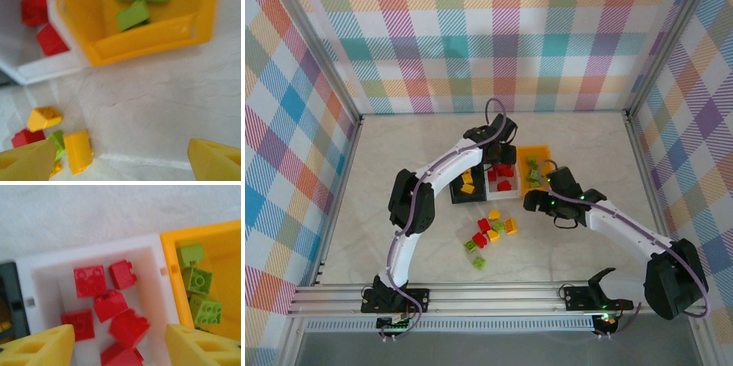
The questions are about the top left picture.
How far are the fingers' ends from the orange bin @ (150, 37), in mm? 97 mm
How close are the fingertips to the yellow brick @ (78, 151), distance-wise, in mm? 110 mm
